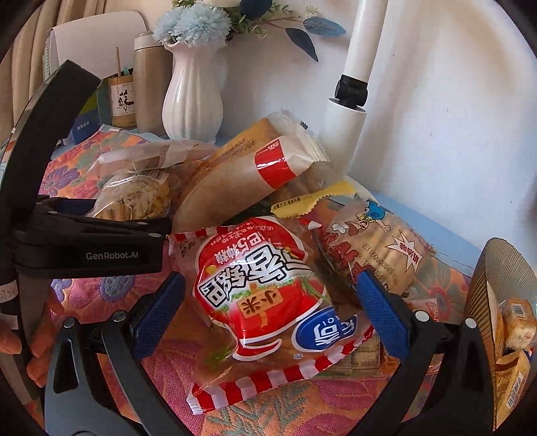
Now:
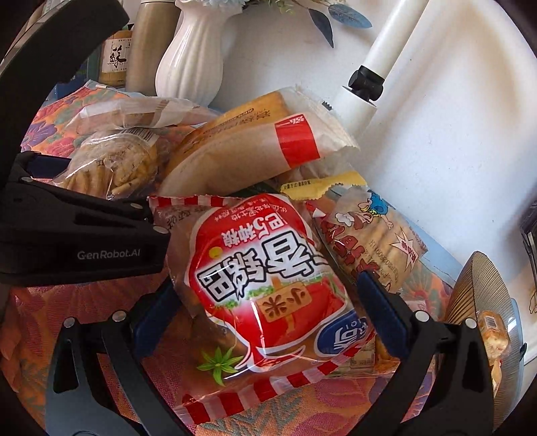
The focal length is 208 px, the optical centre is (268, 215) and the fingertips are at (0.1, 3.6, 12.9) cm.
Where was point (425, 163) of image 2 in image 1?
[432, 156]
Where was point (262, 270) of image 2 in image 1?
[244, 278]
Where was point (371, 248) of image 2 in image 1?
[365, 251]
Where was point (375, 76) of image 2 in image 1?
[357, 82]
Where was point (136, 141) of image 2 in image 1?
[148, 181]
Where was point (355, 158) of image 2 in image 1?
[360, 165]
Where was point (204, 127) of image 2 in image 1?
[209, 159]
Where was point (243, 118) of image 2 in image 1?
[235, 149]
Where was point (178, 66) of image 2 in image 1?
[179, 104]
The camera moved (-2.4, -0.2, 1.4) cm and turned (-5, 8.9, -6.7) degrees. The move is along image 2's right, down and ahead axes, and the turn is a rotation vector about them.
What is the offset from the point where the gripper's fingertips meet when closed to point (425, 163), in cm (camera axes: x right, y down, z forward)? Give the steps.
Same point in image 1: (432, 156)
Lens distortion: significant, but it mostly cancels in the depth
With the camera's turn undone = (432, 156) rotated by (5, -8.9, 6.7) degrees = (394, 160)
Parallax in x = 394 - 425 = -31 px
Pixels from centre = 394 - 268 = 126 px
Depth = (focal length * move right - pixels from centre * move ahead) / parallax = (208 * (-2.4) - 126 * 1.4) / (-31) = (-499.2 - 176.4) / (-31) = -675.6 / (-31) = 21.8 cm
Right of the camera: about 21.7 cm
Down from the camera: about -7.1 cm
Offset = (right, down, depth) - fingertips = (21.7, -7.1, 21.8) - (0.1, 3.6, 12.9) = (21.6, -10.7, 8.9) cm
Between the fingers? no
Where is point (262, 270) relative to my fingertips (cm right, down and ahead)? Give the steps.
Same point in image 1: (244, 278)
Lens distortion: small
With the camera's turn undone = (244, 278) rotated by (5, -8.9, 6.7) degrees = (205, 255)
Parallax in x = 205 - 262 = -57 px
Pixels from centre = 205 - 268 = -63 px
Depth = (focal length * move right - pixels from centre * move ahead) / parallax = (208 * (-2.4) - (-63) * 1.4) / (-57) = (-499.2 - (-88.2)) / (-57) = -411 / (-57) = 7.2 cm
Right of the camera = (x - centre x) * depth / focal length = (262 - 268) * 7.2 / 208 = -0.2 cm
Down from the camera = (y - centre y) * depth / focal length = (270 - 215) * 7.2 / 208 = 1.9 cm
Offset = (right, down, depth) - fingertips = (-0.2, 1.9, 7.2) - (0.1, 3.6, 12.9) = (-0.3, -1.7, -5.7) cm
Between the fingers? no
